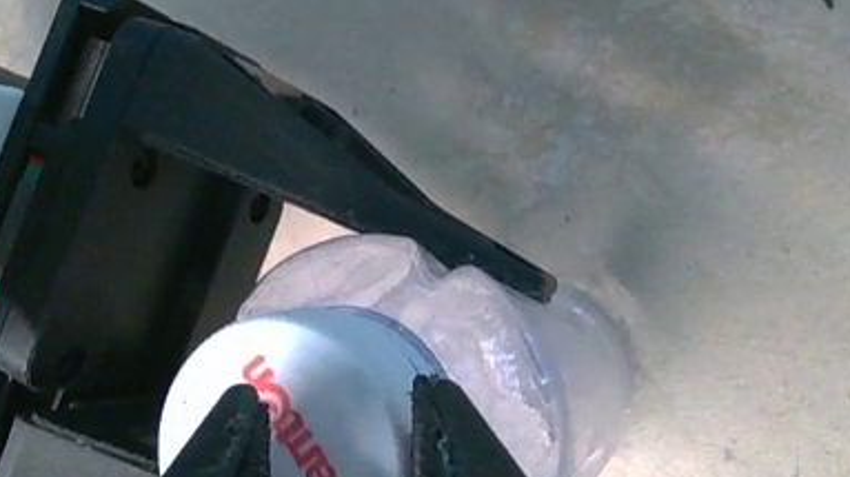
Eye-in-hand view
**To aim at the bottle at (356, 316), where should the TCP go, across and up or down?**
Move 0.2 centimetres to the right and 0.4 centimetres up.

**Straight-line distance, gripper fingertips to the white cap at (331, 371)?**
0.6 centimetres.

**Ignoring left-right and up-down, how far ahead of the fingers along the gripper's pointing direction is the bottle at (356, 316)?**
About 1.4 centimetres.

